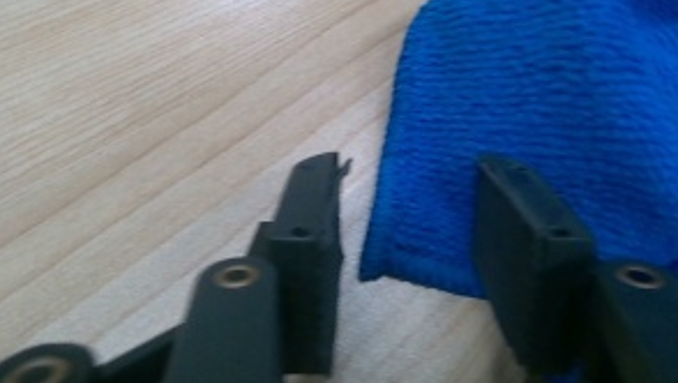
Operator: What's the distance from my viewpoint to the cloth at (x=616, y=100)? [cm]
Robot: Looks like 10.0 cm.
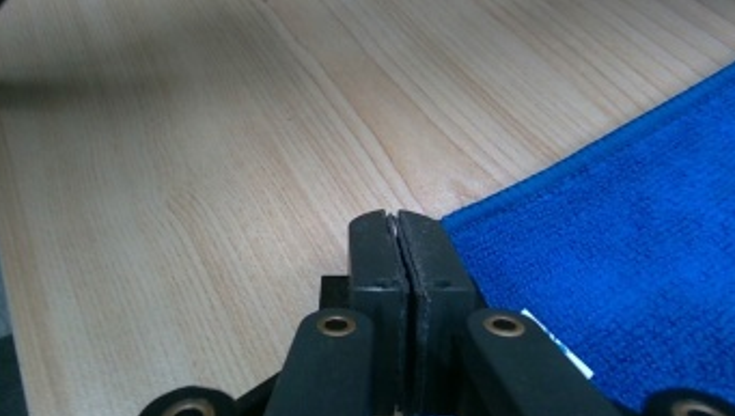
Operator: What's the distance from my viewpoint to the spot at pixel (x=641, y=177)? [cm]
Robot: Looks like 13.8 cm.
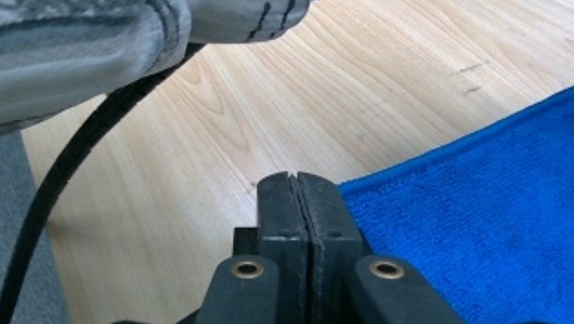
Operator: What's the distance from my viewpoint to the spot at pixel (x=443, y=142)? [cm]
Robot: Looks like 26.7 cm.
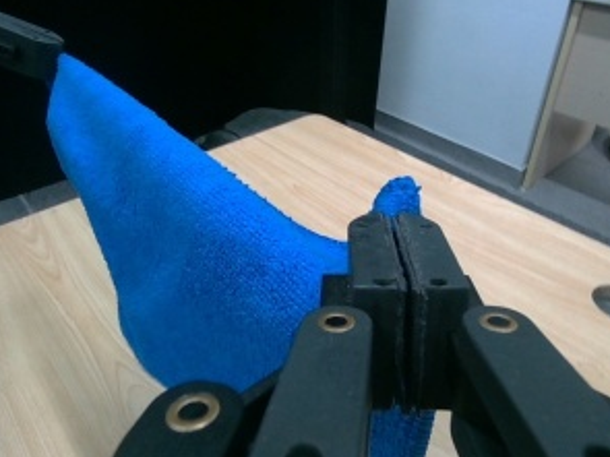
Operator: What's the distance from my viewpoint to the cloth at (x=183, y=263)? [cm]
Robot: Looks like 16.0 cm.
